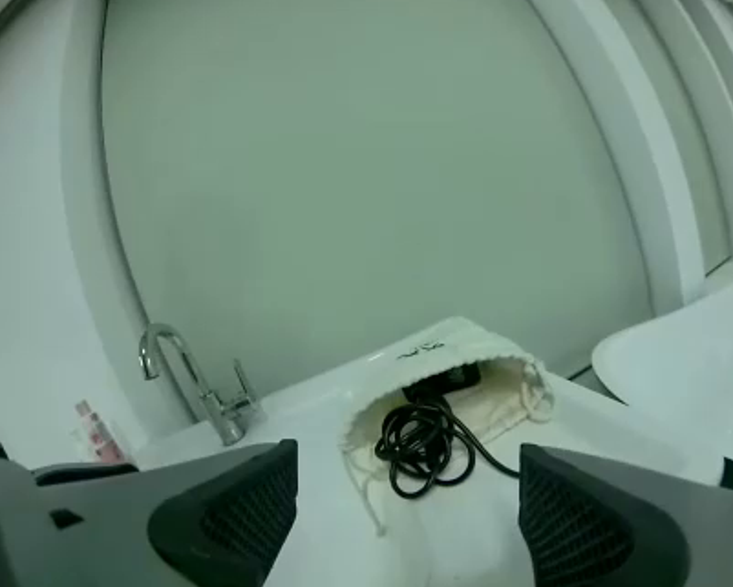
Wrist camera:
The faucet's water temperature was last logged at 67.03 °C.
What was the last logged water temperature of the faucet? It was last logged at 67.03 °C.
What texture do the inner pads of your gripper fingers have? They have a dark, ridged, grid-like texture.
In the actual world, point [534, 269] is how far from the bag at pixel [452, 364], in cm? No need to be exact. 60
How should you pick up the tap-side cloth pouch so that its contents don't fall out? Close its opening first, then lift gently.
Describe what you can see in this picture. An open cream drawstring bag with a coiled black cable coming out of it lies on a white surface near a chrome faucet, with gripper fingers in the foreground.
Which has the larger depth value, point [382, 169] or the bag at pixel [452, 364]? point [382, 169]
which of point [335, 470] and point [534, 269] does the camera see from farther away point [534, 269]
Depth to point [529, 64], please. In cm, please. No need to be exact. 68
